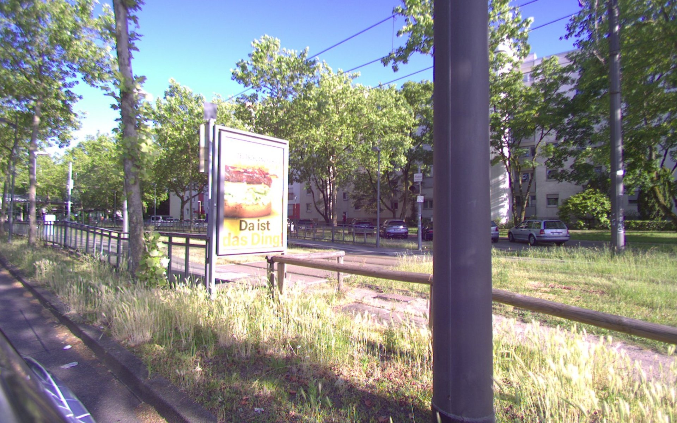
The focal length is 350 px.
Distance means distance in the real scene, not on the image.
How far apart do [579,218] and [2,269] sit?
3958cm

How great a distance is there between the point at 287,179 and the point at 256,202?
31.7 inches

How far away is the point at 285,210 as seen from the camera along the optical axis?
20.4ft

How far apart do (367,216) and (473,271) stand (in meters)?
43.3

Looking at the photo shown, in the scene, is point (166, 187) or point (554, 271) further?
point (166, 187)

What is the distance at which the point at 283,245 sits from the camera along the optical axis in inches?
243

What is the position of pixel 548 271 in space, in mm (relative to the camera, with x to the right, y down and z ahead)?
(5640, 1552, 9229)

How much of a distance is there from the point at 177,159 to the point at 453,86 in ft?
130

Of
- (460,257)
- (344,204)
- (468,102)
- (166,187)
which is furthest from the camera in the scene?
(166,187)

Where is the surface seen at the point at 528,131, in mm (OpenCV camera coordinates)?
(16029, -6302, 28920)

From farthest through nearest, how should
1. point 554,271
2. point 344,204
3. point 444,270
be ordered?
point 344,204
point 554,271
point 444,270

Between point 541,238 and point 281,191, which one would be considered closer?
point 281,191

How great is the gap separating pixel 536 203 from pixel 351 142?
2332cm

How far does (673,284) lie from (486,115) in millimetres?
8325

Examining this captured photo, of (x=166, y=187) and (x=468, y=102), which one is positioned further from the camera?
(x=166, y=187)

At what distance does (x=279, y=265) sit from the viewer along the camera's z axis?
33.6 feet

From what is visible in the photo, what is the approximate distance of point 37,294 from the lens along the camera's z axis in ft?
20.6

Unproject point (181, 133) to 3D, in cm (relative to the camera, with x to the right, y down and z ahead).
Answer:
(-1259, -615, 2909)

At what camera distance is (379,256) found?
13271mm

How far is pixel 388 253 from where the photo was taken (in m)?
14.3

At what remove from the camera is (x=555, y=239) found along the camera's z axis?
741 inches

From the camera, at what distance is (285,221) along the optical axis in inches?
245

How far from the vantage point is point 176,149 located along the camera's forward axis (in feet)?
113
